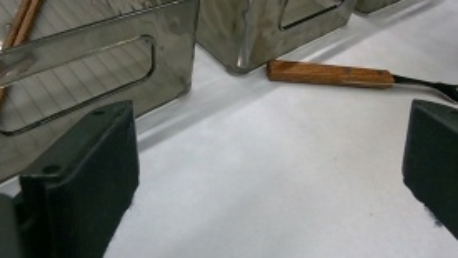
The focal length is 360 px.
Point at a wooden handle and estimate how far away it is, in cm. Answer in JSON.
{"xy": [293, 72], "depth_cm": 27.0}
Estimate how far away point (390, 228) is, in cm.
19.8
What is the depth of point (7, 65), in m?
0.145
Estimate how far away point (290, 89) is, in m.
0.270
